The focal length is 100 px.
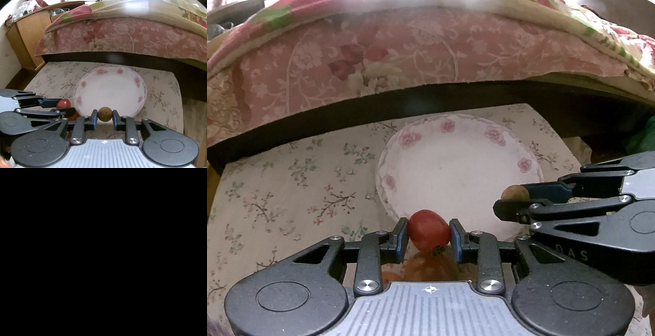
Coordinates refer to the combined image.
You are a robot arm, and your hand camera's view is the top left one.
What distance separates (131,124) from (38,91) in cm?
36.9

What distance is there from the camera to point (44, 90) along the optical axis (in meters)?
0.314

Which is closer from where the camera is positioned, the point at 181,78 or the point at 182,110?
the point at 182,110

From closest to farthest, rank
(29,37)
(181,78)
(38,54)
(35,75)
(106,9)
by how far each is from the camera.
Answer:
(106,9) < (181,78) < (38,54) < (29,37) < (35,75)

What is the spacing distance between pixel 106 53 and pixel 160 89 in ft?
0.703

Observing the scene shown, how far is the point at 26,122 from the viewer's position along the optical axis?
77 mm

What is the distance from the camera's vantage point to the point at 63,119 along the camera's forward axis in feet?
0.294

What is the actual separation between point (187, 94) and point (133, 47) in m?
0.310

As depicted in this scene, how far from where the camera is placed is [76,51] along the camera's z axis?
0.350 meters

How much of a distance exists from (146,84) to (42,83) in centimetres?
38.9

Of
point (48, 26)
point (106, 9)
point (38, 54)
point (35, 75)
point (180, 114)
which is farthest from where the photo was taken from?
point (35, 75)

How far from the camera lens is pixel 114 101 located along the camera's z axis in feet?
0.796

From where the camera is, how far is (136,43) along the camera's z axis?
0.856ft

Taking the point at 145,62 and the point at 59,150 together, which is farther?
the point at 145,62

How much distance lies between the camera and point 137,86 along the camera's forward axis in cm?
24.4

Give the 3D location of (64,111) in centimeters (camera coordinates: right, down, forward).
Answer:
(-6.7, 3.6, 14.8)

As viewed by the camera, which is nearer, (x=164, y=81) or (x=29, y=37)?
(x=164, y=81)

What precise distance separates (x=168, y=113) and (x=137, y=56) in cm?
19.8

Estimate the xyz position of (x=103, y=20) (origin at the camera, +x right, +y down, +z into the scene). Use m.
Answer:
(-0.005, -0.230, 0.260)

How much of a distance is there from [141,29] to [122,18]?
72 millimetres

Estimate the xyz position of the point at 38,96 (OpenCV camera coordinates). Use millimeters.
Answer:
(-127, 13, 152)

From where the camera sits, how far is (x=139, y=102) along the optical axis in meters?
0.205

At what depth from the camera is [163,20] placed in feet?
0.625
